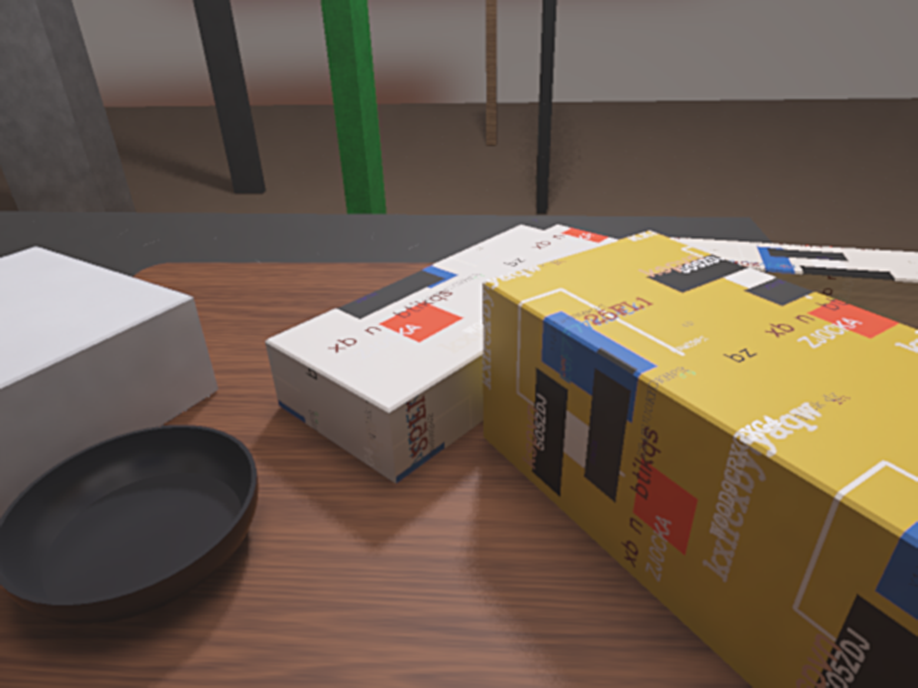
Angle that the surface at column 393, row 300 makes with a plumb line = 90°
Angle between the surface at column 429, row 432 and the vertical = 0°
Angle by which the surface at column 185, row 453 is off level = 62°
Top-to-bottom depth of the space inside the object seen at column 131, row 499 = 0.014 metres
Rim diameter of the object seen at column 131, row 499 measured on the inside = 0.063 metres
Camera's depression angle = 31°
